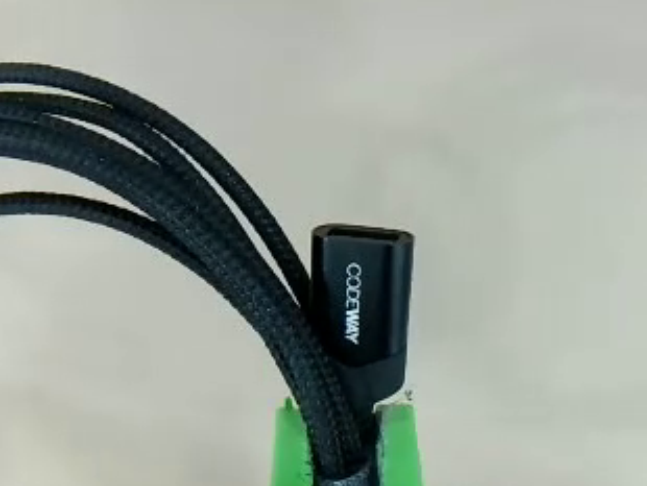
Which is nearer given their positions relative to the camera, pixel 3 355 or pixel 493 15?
pixel 493 15

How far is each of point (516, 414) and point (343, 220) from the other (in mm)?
111

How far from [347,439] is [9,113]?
0.278 feet

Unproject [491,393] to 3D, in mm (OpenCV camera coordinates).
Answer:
(71, 64, 311)

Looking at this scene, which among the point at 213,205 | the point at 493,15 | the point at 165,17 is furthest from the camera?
the point at 165,17

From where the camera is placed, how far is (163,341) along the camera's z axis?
34.0cm

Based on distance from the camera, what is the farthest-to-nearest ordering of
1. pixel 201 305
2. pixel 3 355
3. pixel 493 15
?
pixel 3 355
pixel 201 305
pixel 493 15

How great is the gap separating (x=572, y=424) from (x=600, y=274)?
68 mm

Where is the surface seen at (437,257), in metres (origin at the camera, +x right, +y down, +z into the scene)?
(0.046, 0.006, 0.302)

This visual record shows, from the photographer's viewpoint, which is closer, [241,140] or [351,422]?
[351,422]

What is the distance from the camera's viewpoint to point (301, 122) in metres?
0.300

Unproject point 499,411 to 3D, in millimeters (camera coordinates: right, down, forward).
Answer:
(75, 72, 313)

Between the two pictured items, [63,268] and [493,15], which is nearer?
[493,15]

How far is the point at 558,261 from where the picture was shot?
29.1 centimetres

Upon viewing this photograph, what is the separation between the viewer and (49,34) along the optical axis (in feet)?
1.033

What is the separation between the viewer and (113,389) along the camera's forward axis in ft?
1.162

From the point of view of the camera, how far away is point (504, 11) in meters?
0.271

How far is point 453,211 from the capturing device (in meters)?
0.296

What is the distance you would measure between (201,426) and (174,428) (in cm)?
1.5

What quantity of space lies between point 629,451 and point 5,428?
0.317 meters

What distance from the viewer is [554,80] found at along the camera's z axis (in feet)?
0.898

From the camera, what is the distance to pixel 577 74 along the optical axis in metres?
0.271

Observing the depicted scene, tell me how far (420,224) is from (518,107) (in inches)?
2.38
